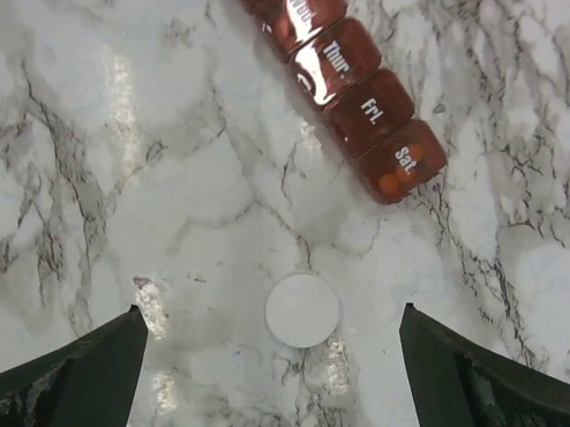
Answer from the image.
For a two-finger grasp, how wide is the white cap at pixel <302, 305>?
38 millimeters

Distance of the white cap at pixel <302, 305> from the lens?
235 millimeters

